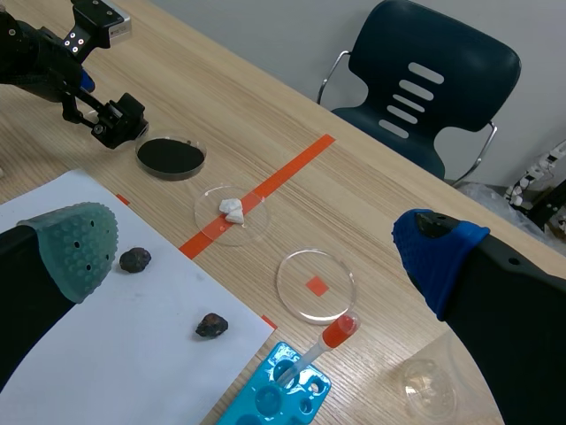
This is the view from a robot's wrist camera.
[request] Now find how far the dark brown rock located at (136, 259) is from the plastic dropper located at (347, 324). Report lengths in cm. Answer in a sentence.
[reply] The straight-line distance between the plastic dropper located at (347, 324) and the dark brown rock located at (136, 259) is 23.1 centimetres.
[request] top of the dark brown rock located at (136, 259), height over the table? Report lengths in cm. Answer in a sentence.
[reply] Measured up from the table, the highest point of the dark brown rock located at (136, 259) is at 1.9 centimetres.
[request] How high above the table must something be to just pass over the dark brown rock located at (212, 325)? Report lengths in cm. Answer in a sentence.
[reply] Measured up from the table, the highest point of the dark brown rock located at (212, 325) is at 2.1 centimetres.
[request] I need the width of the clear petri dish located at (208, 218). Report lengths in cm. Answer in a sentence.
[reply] For the clear petri dish located at (208, 218), the width is 8.9 centimetres.
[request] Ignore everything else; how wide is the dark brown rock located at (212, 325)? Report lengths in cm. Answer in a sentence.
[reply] The dark brown rock located at (212, 325) is approximately 2.2 centimetres in width.
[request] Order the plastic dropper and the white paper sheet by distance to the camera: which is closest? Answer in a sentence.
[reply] Weighing the plastic dropper against the white paper sheet for camera distance, the nearer is the plastic dropper.
